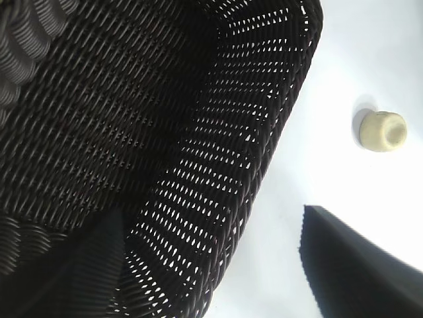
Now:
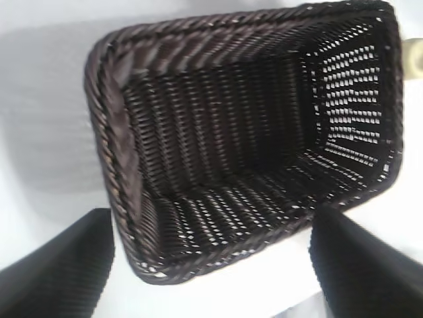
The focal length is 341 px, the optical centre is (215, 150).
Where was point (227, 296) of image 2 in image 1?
out of view
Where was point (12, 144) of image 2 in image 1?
out of view
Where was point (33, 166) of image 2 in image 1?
out of view
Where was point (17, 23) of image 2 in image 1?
out of view
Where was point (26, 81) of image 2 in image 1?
out of view
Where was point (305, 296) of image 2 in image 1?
out of view
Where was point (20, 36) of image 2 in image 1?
out of view
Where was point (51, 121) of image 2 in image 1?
out of view
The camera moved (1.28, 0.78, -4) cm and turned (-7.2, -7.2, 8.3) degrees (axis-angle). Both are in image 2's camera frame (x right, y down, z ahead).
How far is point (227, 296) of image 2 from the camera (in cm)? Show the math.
In image 1: out of view, so can't triangulate
Estimated depth ≈ 41.7 cm
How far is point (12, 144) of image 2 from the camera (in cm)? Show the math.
In image 1: out of view, so can't triangulate
Estimated depth ≈ 30.0 cm
